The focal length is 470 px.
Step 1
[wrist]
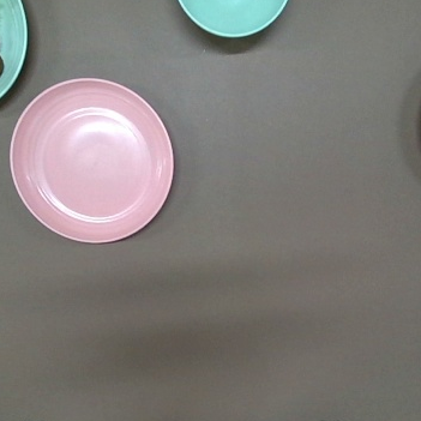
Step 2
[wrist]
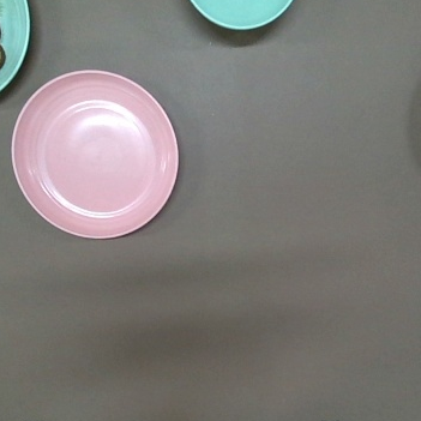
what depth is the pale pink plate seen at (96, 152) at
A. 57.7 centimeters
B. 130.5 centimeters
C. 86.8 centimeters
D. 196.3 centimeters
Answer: A
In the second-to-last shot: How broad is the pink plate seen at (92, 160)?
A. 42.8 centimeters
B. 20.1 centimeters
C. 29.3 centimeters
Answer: B
